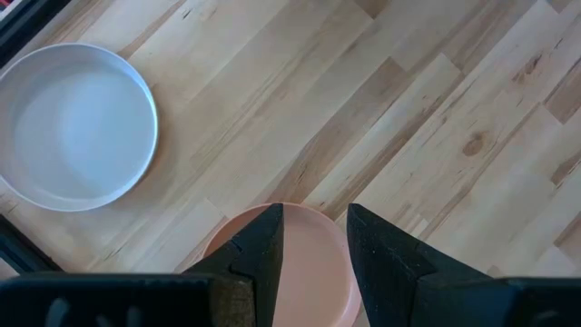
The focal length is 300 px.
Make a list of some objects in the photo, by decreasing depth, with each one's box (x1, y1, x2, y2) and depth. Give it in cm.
- pink bowl: [203, 203, 361, 327]; 34.9 cm
- white bowl: [0, 44, 158, 212]; 34.0 cm

